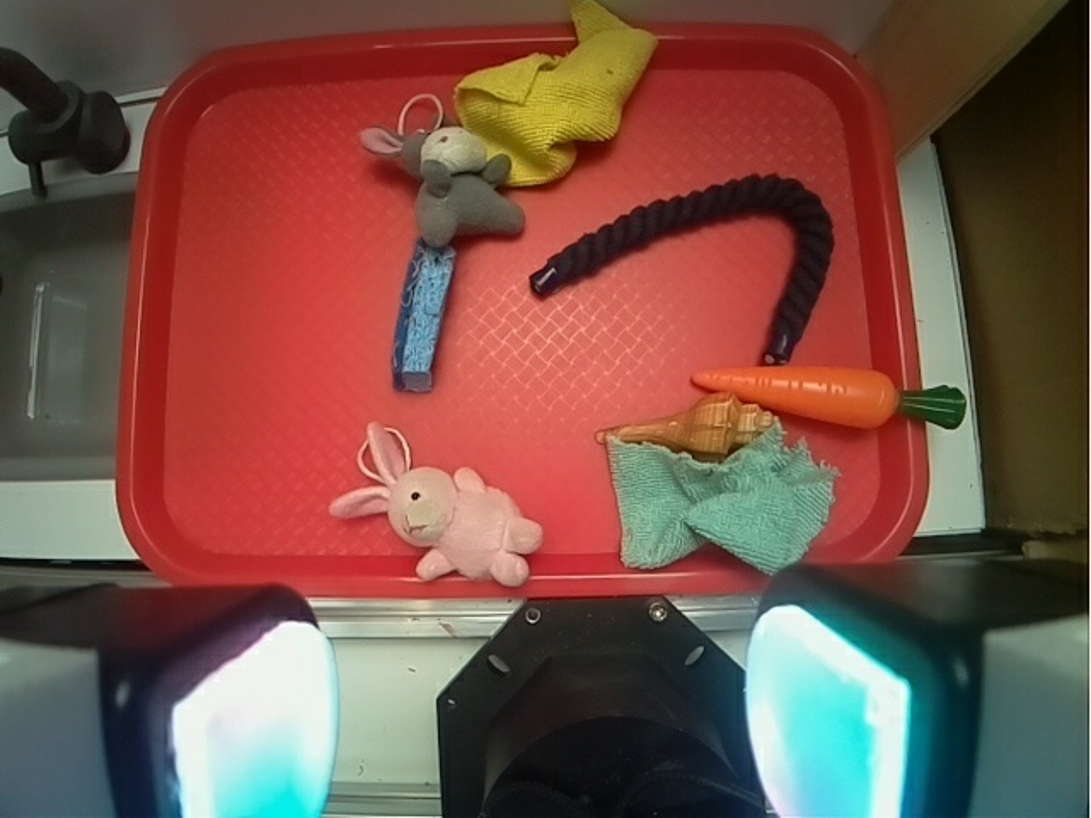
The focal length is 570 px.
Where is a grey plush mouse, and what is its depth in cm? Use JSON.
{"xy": [461, 203], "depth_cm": 27.1}
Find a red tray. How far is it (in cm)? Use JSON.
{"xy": [275, 234], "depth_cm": 30.1}
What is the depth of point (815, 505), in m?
0.260
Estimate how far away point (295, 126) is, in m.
0.307
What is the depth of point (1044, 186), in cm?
23.7
